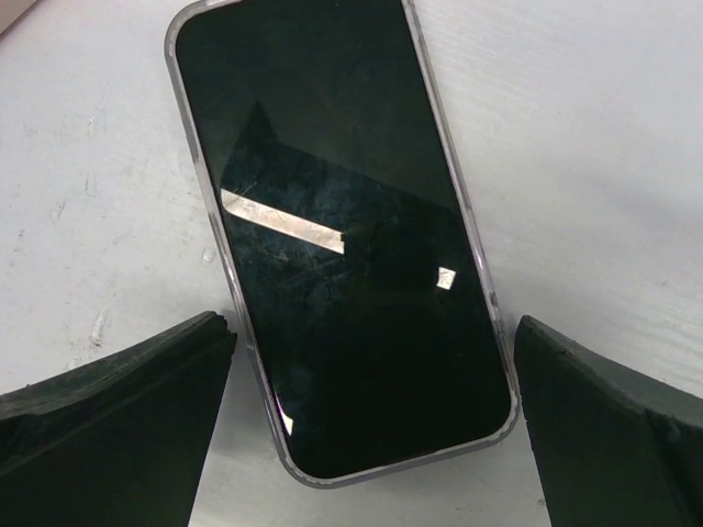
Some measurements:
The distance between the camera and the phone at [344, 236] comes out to 14.8 centimetres.
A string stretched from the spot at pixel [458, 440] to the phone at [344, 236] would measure 7.4 centimetres.
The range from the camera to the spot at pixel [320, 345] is 15.0 centimetres.
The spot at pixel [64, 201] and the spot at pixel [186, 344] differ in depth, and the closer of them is the spot at pixel [186, 344].
